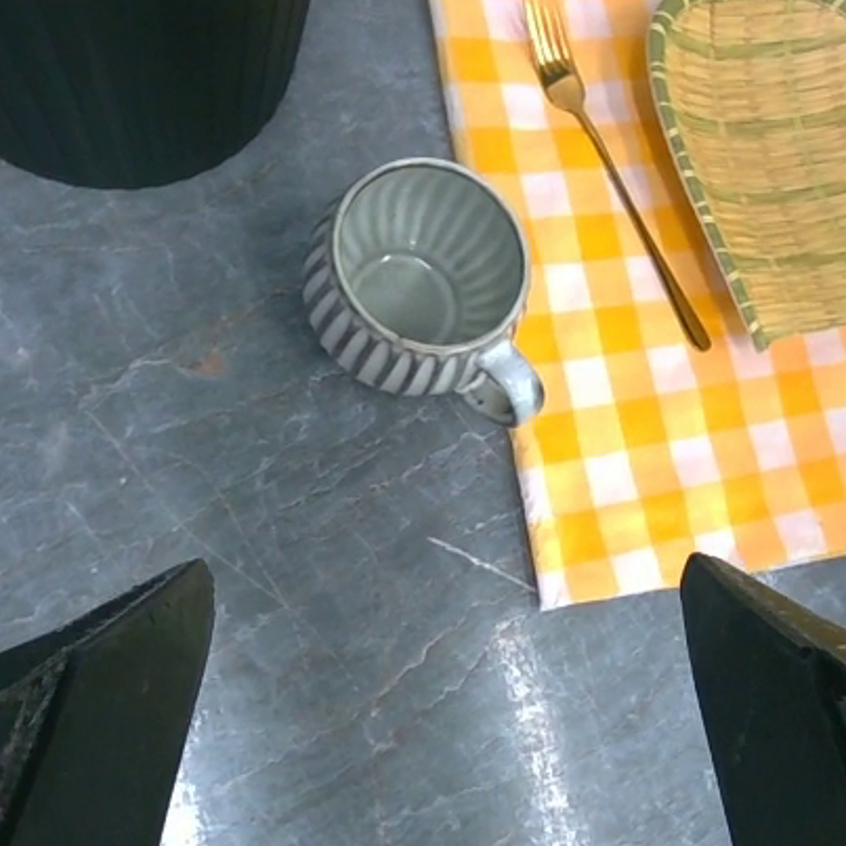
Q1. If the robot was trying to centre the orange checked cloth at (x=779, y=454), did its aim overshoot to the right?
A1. no

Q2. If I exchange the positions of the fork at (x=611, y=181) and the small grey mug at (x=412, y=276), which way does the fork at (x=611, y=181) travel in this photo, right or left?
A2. left

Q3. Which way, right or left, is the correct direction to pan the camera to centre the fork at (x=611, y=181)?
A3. right

